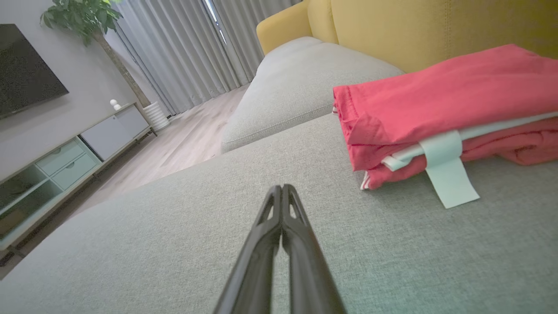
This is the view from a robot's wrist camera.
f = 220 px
Depth estimate for the spot at pixel (427, 301), please. Measure in cm. Number only. 12.0
For the cabinet seen at (65, 161) and the garment seen at (445, 109), how much farther from the camera is the first? Measure in cm. Number only. 158.7
the depth at the spot at pixel (405, 216)? Measure in cm. Number only. 16.4
What depth would a depth sensor at the camera report for the spot at pixel (144, 226)? Measure in cm. Number only. 29.6
